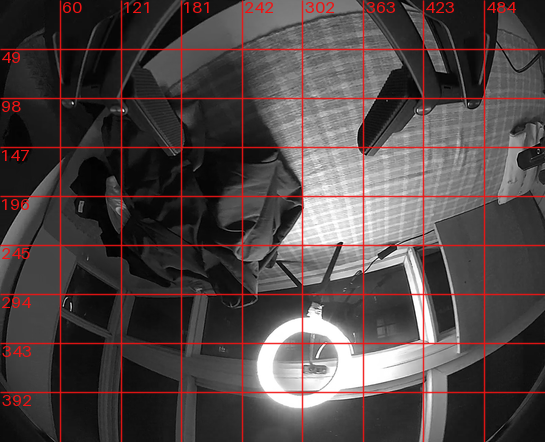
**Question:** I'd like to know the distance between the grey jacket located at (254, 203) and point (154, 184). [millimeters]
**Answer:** 197

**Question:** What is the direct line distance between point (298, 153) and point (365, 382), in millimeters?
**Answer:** 614

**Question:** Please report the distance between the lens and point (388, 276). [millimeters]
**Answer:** 630

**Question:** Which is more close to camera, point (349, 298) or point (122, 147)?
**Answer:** point (122, 147)

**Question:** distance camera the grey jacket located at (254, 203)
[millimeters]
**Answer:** 326

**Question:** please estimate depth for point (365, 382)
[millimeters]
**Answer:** 400

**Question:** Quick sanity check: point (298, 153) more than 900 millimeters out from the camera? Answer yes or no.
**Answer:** No.

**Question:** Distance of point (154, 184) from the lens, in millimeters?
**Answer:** 348

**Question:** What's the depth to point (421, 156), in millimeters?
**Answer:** 340

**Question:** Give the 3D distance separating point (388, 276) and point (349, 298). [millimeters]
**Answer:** 156

